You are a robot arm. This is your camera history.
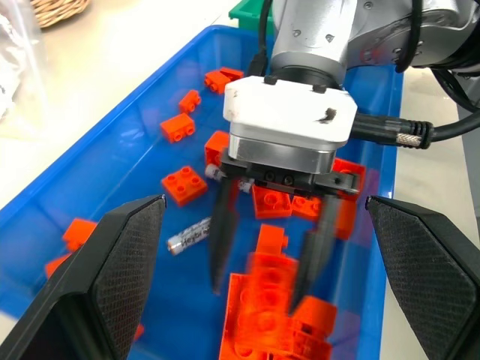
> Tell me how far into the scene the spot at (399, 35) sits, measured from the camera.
0.169 meters
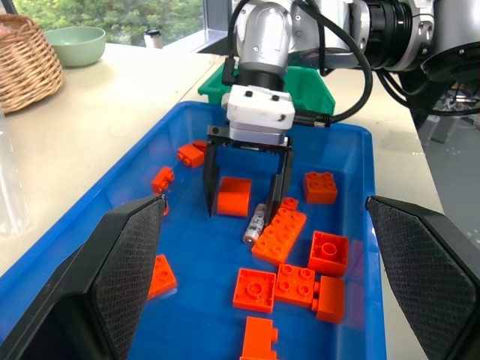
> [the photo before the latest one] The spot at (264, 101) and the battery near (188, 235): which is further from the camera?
the battery near (188, 235)
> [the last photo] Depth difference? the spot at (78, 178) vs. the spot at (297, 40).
0.099 meters
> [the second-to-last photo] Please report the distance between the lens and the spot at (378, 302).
0.147 meters
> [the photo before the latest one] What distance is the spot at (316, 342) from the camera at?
0.172 meters
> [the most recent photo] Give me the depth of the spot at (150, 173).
0.314 meters
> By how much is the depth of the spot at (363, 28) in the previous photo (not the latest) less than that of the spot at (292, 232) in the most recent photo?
0.101 meters
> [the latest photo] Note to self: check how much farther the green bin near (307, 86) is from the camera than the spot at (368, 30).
0.182 meters
